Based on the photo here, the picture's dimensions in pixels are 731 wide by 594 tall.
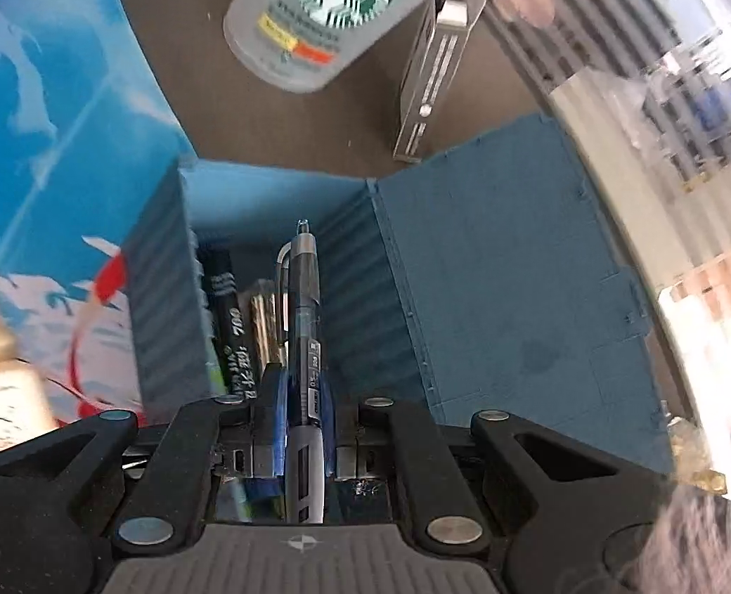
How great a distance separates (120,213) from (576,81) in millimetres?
380

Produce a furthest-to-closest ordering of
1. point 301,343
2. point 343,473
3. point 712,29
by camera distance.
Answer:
point 712,29
point 301,343
point 343,473

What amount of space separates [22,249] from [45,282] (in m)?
0.023

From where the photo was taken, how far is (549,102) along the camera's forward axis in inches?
16.72

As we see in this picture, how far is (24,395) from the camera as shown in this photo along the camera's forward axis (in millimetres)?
186

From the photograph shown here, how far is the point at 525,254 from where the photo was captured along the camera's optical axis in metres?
0.241

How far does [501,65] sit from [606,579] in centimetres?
46.5

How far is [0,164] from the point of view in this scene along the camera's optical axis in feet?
0.785

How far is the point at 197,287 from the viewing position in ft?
0.633

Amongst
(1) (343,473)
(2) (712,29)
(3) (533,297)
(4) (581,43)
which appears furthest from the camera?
(4) (581,43)

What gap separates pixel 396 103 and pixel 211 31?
20.1 cm

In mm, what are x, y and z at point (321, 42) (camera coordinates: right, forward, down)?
(-30, 365, -193)

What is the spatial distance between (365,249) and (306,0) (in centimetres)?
19.5

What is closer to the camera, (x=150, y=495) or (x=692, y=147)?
(x=150, y=495)

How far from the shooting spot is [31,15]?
0.277 metres

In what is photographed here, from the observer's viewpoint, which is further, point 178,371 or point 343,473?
point 178,371

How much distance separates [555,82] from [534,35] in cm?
4.7

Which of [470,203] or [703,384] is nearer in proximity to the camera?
[470,203]

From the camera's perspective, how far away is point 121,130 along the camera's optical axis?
0.982 ft

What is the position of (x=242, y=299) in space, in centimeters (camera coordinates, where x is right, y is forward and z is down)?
(-6.8, 28.6, 0.1)

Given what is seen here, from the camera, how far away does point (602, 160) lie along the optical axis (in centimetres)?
41.2

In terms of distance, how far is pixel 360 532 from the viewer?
0.197 ft

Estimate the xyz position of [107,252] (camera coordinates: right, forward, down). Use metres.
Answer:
(-0.144, 0.269, -0.023)
